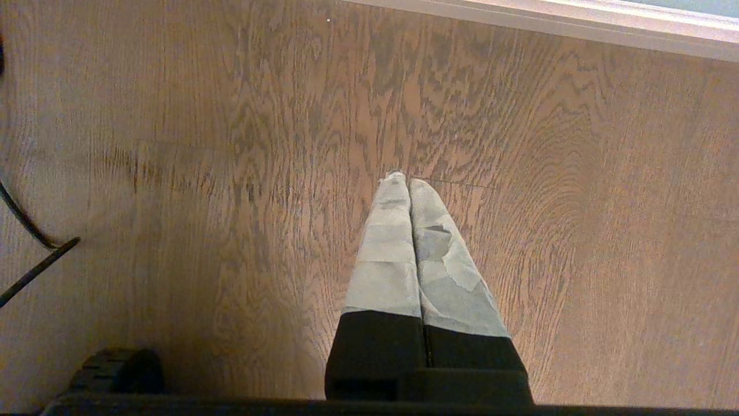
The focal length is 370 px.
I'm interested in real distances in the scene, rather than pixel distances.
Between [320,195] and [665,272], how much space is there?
0.526 meters

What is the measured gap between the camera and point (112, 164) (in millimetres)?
514

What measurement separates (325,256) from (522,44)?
398 mm

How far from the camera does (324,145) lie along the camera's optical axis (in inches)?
20.29

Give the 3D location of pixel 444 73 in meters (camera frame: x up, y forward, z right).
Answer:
(0.183, 0.504, 0.099)

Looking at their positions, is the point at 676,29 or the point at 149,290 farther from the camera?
the point at 149,290

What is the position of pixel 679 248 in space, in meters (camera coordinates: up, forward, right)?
(-0.059, 0.549, 0.459)

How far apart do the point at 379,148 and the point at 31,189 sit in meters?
0.489

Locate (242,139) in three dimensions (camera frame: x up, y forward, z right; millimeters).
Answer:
(95, 512, -177)

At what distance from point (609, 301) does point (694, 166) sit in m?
0.227

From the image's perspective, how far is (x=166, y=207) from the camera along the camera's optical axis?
0.524 m

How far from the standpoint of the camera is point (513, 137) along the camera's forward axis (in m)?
0.519

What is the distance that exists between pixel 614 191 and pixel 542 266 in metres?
0.148

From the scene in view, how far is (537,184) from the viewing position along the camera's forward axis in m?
0.529

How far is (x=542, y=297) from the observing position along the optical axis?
554 mm

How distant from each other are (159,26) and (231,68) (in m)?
0.108

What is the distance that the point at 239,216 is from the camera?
0.527 meters

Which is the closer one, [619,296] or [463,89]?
[463,89]

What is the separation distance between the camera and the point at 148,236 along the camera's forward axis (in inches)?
20.84

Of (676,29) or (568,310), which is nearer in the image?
(676,29)

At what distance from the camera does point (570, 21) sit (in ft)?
1.524
